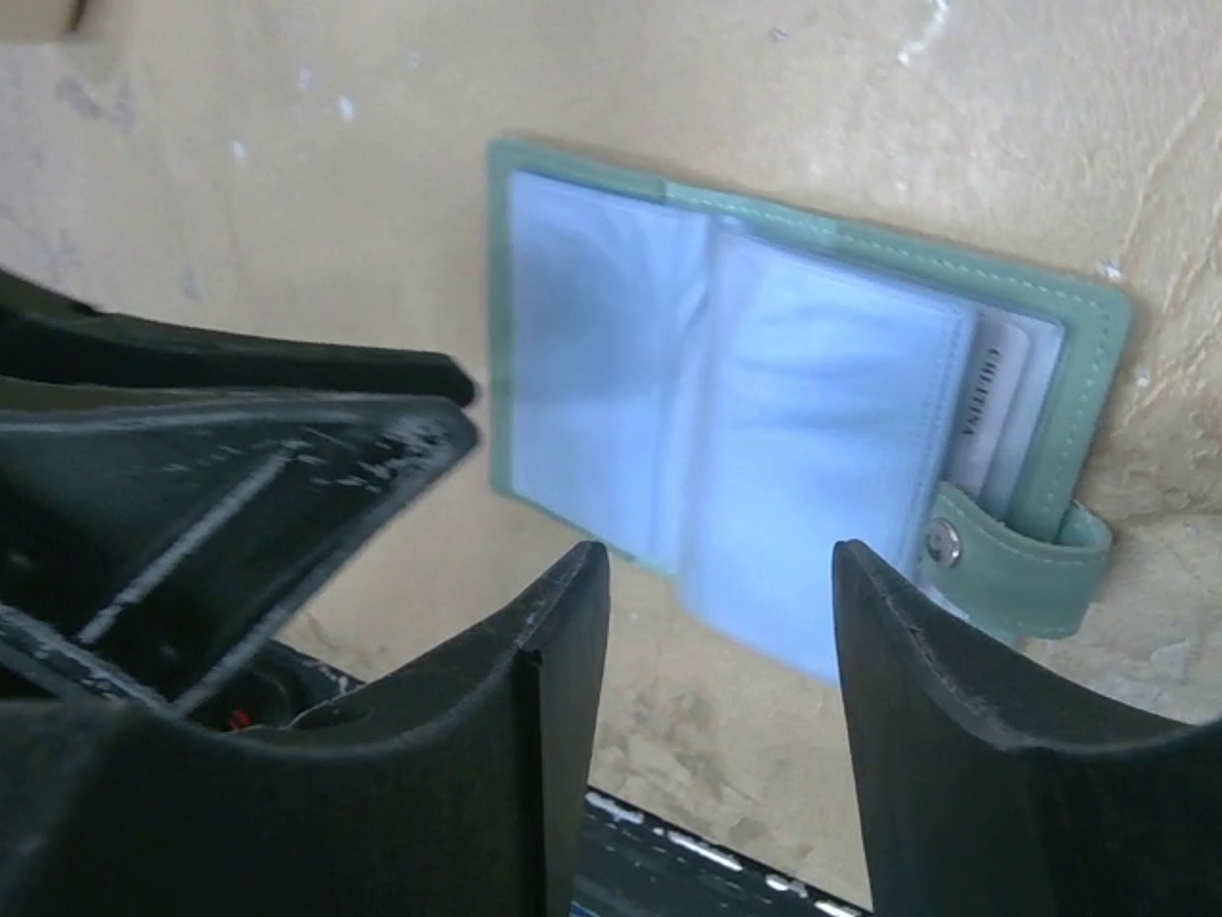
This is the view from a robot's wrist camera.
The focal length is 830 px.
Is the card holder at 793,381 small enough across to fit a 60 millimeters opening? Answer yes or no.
No

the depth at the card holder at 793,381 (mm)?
177 millimeters

